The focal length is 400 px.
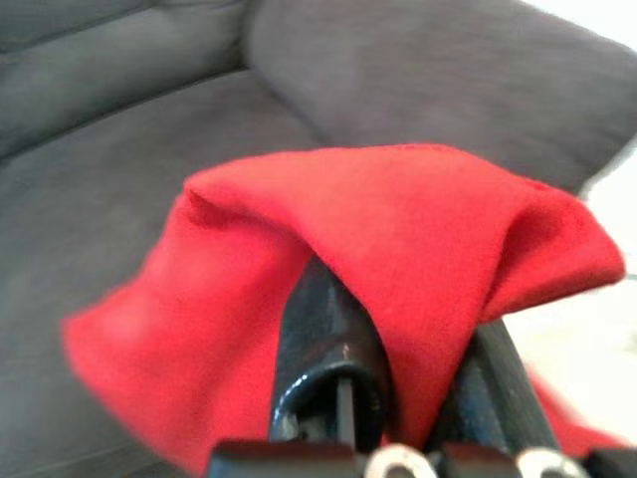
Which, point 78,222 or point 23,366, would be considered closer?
point 23,366

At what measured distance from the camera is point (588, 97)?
0.368m

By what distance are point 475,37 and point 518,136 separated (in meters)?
0.138

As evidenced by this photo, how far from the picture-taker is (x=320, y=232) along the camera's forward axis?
0.204 feet

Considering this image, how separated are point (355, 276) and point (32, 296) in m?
0.546

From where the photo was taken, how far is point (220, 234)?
10.4 cm

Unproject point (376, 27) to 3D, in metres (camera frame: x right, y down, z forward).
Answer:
(0.077, -0.264, 0.511)

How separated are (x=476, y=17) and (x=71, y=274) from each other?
1.829ft

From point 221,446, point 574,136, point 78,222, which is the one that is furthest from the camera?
point 78,222

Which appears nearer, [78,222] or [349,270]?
[349,270]

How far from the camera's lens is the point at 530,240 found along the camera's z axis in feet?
0.198

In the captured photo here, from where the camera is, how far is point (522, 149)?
14.71 inches

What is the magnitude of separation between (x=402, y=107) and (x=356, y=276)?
0.430 meters

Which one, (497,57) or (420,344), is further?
(497,57)

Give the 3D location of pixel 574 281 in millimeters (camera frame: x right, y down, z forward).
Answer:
(39, 7, 60)

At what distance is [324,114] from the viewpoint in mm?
550

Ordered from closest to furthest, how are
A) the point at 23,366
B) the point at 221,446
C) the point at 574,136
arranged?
1. the point at 221,446
2. the point at 574,136
3. the point at 23,366

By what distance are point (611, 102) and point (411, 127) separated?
0.592ft

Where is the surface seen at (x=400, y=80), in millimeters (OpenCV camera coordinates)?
(96, -177, 460)

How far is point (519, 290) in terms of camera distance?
0.192 feet

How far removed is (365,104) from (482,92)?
0.450ft

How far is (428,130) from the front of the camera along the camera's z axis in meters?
0.422

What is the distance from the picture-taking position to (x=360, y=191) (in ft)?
0.204
